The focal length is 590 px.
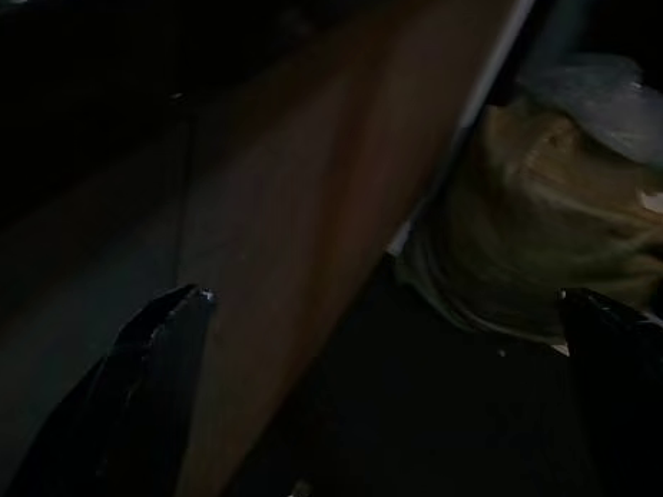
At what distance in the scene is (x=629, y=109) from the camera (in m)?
1.004

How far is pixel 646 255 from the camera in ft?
3.342

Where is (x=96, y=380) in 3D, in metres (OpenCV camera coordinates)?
(-0.032, 0.018, 0.080)

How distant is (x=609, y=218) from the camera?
982mm

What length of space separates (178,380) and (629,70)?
1116mm

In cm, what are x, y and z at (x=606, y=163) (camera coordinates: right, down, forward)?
(48.9, -15.1, 102.6)

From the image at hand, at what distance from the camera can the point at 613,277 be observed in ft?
3.413

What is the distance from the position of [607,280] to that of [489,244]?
0.717 feet

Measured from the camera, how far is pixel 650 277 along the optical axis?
3.414 feet

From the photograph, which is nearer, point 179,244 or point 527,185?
point 179,244

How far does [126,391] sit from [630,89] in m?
1.119

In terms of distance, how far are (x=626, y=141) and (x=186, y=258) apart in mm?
947

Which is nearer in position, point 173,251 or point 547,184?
point 173,251

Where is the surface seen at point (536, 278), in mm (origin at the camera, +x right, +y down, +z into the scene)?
(371, 54, 1053)

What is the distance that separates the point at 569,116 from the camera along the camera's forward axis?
1.041m

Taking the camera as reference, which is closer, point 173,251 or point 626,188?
point 173,251

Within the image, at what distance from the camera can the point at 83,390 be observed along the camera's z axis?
0.079 meters

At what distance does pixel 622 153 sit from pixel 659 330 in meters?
1.046

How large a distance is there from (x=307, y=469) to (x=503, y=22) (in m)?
0.823

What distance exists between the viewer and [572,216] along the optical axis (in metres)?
0.995

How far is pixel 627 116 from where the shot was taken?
3.292 ft
